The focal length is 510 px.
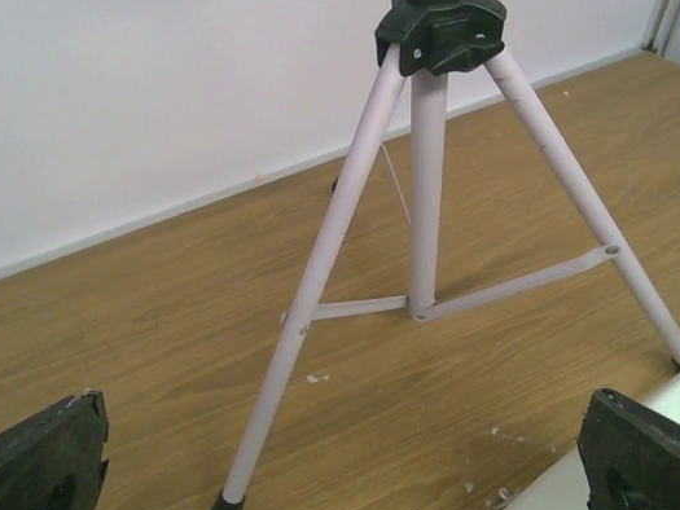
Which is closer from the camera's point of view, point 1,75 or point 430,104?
point 430,104

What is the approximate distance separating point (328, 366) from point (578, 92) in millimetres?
508

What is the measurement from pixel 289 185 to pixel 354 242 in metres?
0.121

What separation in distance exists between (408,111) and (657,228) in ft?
1.001

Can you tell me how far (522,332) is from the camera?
1.374ft

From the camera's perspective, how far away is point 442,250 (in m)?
0.488

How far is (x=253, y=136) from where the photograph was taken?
22.25 inches

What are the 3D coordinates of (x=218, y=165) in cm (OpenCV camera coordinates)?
(-13.7, -10.2, 57.0)

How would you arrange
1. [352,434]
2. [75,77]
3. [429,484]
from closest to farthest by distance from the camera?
[429,484]
[352,434]
[75,77]

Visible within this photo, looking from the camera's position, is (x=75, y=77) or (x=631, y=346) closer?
(x=631, y=346)

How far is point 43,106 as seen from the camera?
17.74 inches

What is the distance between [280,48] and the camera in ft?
1.681

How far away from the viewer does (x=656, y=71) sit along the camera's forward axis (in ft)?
2.229

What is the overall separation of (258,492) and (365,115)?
0.262 metres

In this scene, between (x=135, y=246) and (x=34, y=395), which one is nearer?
(x=34, y=395)

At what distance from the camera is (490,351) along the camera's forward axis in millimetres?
409

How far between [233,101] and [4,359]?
0.324 metres

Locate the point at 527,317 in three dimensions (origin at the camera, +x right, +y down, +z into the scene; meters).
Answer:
(0.157, 0.052, 0.427)

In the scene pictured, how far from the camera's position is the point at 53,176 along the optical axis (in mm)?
495

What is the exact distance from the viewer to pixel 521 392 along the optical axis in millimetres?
382

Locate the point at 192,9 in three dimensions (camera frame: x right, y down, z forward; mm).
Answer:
(-134, -224, 454)

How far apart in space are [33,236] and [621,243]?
0.536 metres

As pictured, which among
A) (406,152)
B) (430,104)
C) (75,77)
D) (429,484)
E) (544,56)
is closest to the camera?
(430,104)
